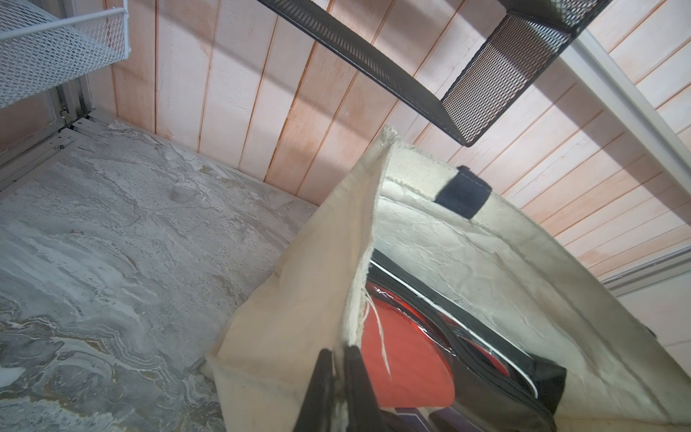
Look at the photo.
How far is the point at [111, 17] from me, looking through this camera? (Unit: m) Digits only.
0.214
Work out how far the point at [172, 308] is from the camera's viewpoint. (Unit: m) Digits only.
0.261
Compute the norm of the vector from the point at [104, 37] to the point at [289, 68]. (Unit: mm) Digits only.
189
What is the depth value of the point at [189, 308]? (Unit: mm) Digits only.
268
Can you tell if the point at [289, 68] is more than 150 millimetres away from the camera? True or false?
True
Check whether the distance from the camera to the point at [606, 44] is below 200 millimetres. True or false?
False
